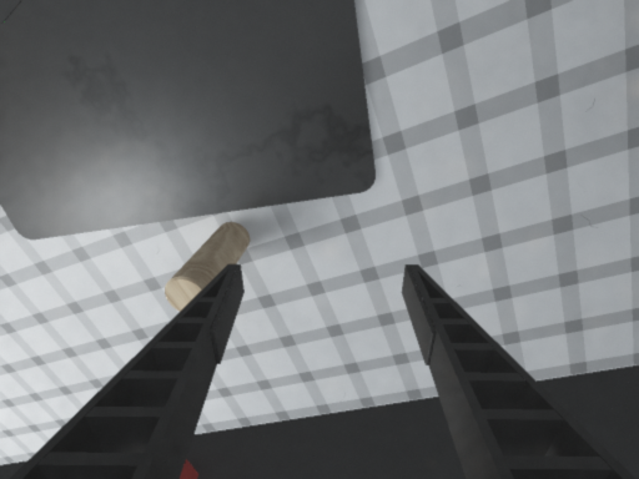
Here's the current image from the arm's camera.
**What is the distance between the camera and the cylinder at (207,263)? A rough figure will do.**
~21 cm

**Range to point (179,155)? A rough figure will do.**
~25 cm

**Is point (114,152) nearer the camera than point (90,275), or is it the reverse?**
Point (114,152)

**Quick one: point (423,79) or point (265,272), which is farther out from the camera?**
Point (265,272)

